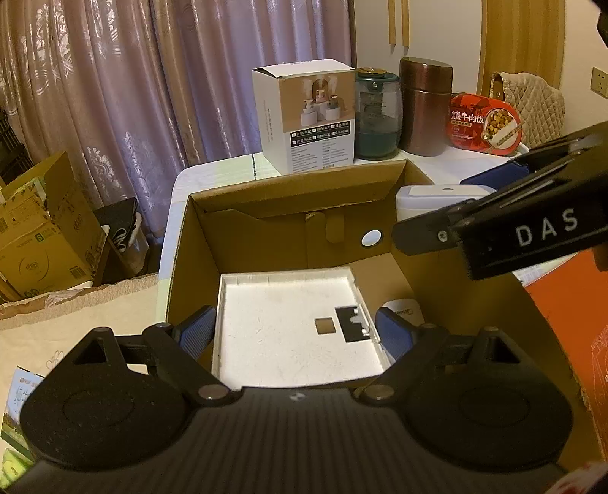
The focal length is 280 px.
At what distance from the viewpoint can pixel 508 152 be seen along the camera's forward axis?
499mm

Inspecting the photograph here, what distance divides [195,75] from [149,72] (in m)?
0.222

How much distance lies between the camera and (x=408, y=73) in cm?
43.1

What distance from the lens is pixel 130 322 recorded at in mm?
599

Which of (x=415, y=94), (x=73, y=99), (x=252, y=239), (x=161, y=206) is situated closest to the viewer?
(x=252, y=239)

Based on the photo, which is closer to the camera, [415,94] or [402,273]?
[402,273]

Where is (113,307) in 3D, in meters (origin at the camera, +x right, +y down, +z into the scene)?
(-0.493, 0.177, 0.636)

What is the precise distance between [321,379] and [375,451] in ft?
0.301

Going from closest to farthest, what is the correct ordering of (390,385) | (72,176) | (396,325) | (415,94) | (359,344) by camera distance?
1. (390,385)
2. (396,325)
3. (359,344)
4. (415,94)
5. (72,176)

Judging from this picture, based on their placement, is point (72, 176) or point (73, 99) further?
point (73, 99)

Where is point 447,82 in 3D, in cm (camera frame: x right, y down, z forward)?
(28.8, -30.4, 42.5)

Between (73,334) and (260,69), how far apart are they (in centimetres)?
78.8

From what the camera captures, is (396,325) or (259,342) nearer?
(396,325)

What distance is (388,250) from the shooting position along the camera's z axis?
0.333m

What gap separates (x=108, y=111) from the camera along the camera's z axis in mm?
1034

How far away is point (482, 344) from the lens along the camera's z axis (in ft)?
0.239

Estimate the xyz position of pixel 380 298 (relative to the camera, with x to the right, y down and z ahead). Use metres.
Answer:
(0.090, 0.061, 0.291)

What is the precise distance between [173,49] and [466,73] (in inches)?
42.25

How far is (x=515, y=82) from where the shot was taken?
1.585 feet

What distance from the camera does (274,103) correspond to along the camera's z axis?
392mm

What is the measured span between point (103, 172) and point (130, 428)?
5.246ft

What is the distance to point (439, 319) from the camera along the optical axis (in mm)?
239

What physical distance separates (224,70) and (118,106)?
0.536 meters
